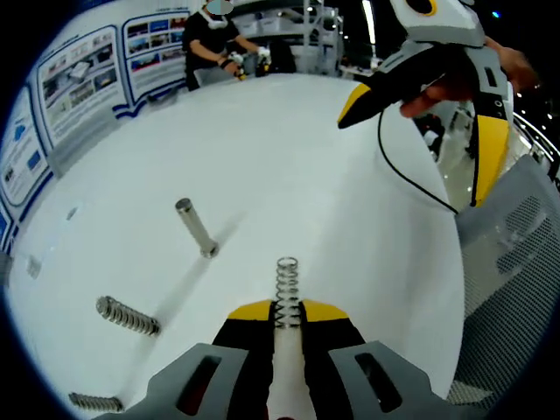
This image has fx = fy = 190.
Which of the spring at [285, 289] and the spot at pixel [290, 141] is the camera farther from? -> the spot at pixel [290, 141]
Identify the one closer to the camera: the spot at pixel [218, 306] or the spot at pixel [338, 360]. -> the spot at pixel [338, 360]
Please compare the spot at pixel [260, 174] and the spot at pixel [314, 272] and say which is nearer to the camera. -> the spot at pixel [314, 272]
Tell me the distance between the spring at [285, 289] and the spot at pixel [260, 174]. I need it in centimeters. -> 14.1 cm
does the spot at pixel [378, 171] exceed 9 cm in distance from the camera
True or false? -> true
